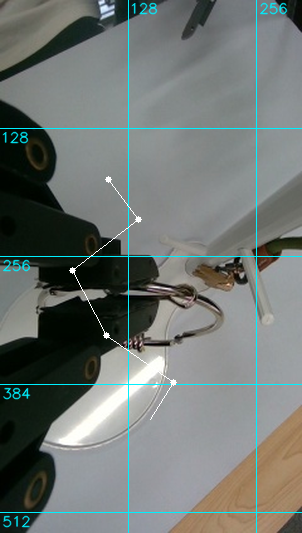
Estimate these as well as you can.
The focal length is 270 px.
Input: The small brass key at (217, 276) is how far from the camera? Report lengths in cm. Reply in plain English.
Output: Looks like 23.2 centimetres.
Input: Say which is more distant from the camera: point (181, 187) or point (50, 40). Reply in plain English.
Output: Point (50, 40) sits farther back.
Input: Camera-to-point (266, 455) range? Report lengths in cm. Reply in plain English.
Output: Approximately 29.6 centimetres.
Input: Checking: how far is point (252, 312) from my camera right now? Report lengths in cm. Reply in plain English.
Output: Close to 30.4 centimetres.
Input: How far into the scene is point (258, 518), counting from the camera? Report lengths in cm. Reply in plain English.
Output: The camera is 28.5 centimetres from point (258, 518).
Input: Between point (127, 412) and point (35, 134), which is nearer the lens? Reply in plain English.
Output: I'd say point (35, 134).
